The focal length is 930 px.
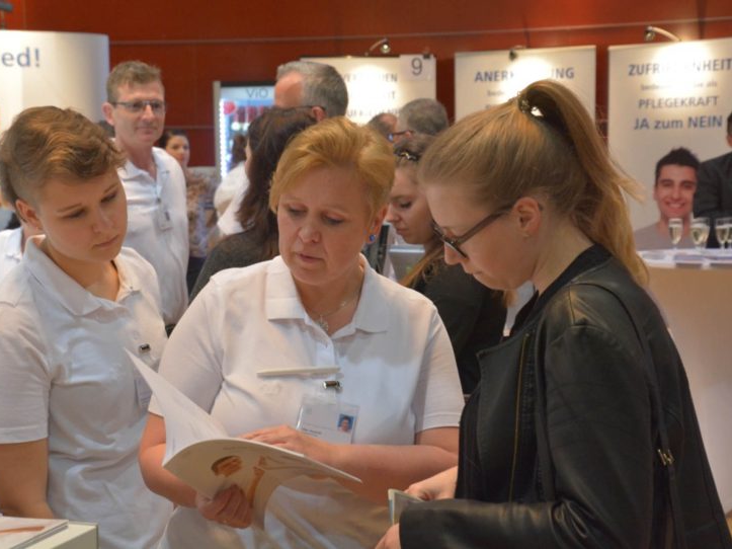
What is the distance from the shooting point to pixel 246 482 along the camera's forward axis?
1.64 metres

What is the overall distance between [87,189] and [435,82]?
8.47 m

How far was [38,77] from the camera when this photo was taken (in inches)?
243

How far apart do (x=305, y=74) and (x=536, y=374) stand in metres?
2.82

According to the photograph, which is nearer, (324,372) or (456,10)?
(324,372)

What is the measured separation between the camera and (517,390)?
1261 millimetres

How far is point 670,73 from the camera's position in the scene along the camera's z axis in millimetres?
8807

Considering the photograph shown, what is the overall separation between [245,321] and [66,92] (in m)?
5.00

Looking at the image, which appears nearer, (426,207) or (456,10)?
(426,207)

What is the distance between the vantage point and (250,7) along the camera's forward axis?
1054cm

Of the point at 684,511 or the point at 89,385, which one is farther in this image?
the point at 89,385

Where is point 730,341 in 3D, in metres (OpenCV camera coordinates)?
(1.75, 0.32, 4.51)

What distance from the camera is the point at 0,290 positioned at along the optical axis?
185 centimetres

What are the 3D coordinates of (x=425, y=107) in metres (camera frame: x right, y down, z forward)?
(0.35, -0.98, 5.52)

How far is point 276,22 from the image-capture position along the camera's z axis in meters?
10.5

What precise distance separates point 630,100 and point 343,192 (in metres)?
7.76

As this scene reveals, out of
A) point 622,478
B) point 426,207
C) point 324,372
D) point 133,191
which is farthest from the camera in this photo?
point 133,191

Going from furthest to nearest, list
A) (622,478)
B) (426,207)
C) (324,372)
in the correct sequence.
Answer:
(426,207) > (324,372) > (622,478)

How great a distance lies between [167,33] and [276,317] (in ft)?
31.0

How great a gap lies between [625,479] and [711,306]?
11.7ft

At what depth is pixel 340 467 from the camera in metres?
1.65

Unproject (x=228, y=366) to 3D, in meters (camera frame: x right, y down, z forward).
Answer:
(-0.26, 0.18, 1.78)

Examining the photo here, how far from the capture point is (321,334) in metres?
1.80
